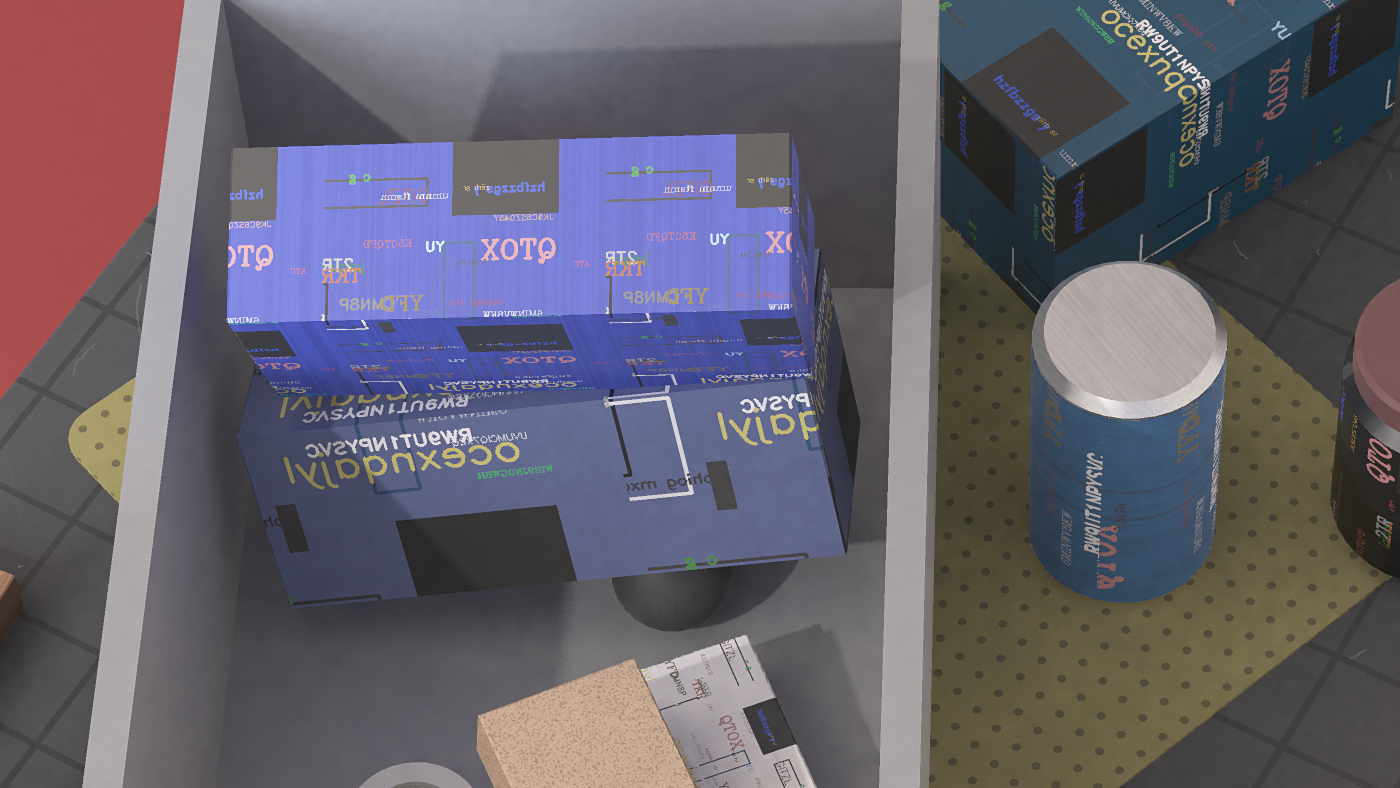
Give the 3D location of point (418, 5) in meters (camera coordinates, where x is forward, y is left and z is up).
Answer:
(1.827, 0.097, 0.134)

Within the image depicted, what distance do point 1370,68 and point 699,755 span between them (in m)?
0.377

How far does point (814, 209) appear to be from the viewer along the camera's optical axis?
1.912 meters

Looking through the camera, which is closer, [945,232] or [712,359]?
[712,359]

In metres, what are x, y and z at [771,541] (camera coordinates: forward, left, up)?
(1.808, -0.024, -0.050)

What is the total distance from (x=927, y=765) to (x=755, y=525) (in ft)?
0.331

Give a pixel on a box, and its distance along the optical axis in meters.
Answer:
(522, 264), 1.695 meters

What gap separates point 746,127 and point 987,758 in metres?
0.240

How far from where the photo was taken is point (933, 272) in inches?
69.93

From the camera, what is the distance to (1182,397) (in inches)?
69.80

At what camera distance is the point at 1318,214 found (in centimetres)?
196.7

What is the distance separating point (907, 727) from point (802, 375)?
0.540 feet

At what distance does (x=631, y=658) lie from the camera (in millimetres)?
1861

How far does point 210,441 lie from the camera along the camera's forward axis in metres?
1.815

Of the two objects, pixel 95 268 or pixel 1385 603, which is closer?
pixel 1385 603

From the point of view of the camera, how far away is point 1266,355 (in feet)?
6.328

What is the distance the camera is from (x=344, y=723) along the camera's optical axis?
1850 mm
